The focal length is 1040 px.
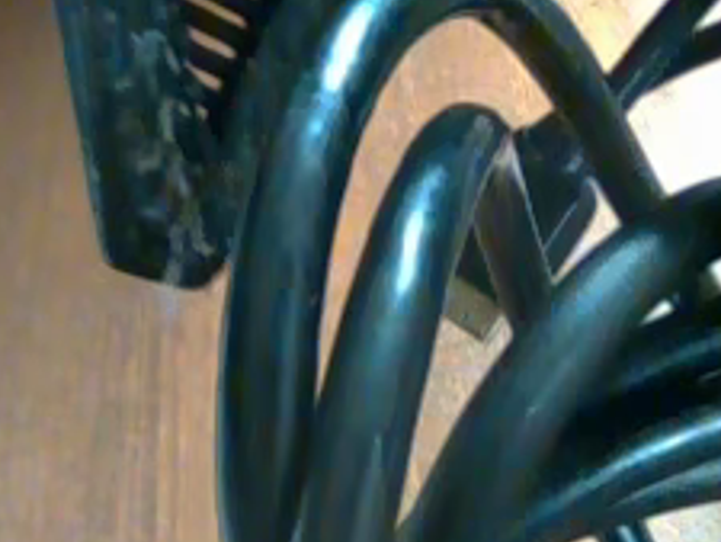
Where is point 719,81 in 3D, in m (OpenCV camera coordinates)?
(0.162, -0.086, 0.468)

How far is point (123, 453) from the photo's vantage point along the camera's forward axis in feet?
1.52

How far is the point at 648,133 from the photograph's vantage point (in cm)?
46.4

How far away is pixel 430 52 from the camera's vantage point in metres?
0.55

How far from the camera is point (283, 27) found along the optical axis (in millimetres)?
133

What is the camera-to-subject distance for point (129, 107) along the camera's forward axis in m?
0.11

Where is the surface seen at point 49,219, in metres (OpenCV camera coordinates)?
(-0.174, -0.029, 0.585)

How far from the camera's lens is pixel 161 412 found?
0.47 metres

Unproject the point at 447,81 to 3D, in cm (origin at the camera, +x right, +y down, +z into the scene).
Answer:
(4.5, -9.7, 53.5)

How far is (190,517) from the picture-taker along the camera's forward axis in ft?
1.41

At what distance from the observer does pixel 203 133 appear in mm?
119

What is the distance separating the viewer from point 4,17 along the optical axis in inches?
29.42
